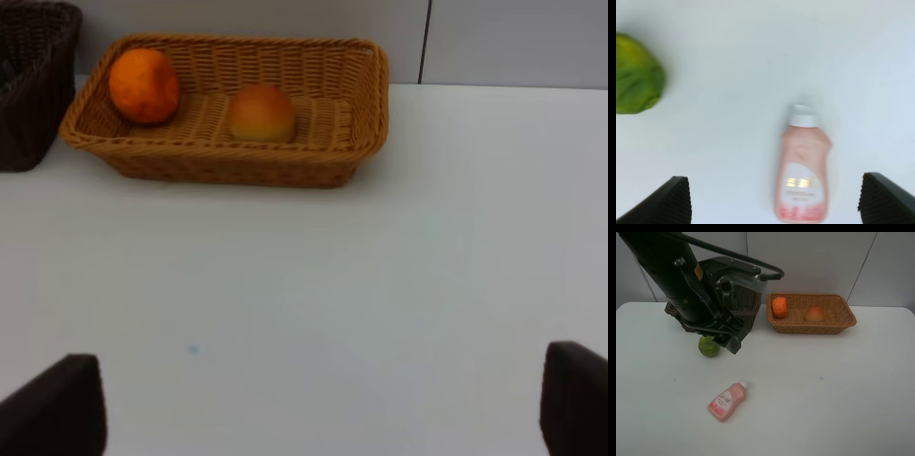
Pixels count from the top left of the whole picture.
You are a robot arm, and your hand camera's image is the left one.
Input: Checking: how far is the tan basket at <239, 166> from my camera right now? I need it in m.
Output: ~0.512 m
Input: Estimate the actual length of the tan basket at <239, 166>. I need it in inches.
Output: ~11.6 in
